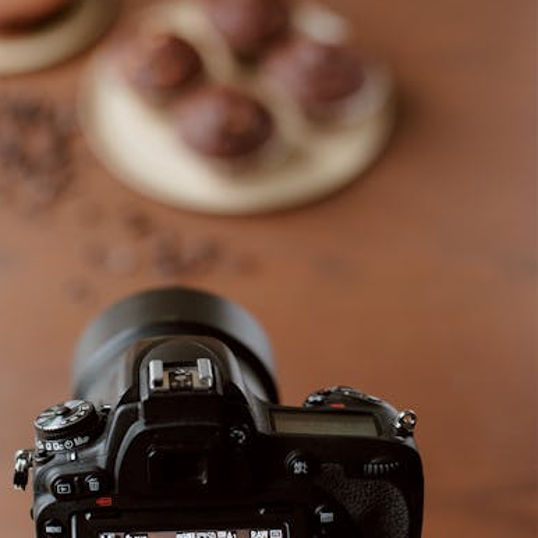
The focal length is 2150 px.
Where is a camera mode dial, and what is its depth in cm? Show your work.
Pixel: (66, 425)
Endpoints: (36, 441), (95, 411)
Span in pixels = sqrt((95 - 36)**2 + (441 - 411)**2) = 66 px
Actual span ~ 2.3 cm
Depth = focal length * actual span / span in pixels = 2150 * 2.3 / 66 = 74.9 cm
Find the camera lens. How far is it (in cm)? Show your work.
Pixel: (169, 324)
Endpoints: (80, 339), (265, 335)
Span in pixels = sqrt((265 - 80)**2 + (339 - 335)**2) = 185 px
Actual span ~ 7.5 cm
Depth = focal length * actual span / span in pixels = 2150 * 7.5 / 185 = 87.2 cm
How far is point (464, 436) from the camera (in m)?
1.036
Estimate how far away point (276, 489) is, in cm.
75.9
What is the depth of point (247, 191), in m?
1.157
